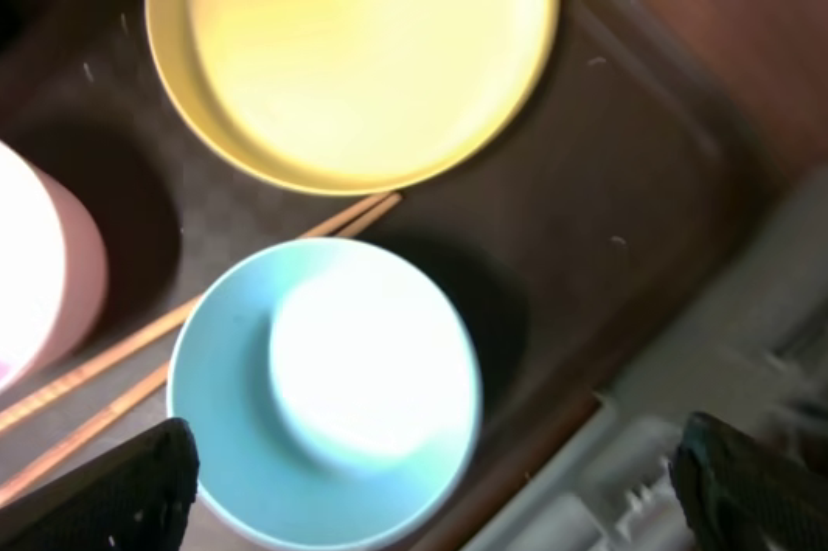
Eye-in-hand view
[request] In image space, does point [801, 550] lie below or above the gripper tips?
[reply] below
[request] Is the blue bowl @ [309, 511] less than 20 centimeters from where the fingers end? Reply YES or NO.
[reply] YES
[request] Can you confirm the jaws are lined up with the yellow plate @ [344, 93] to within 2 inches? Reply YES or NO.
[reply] NO
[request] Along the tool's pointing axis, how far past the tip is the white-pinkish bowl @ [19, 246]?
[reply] around 14.2 centimeters
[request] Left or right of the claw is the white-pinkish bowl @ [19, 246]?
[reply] left
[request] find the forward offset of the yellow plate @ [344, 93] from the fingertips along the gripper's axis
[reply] around 17.8 centimeters
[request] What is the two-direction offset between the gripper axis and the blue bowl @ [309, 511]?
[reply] left 4.9 centimeters, down 10.4 centimeters
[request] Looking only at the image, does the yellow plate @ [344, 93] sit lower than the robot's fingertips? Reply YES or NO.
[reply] NO
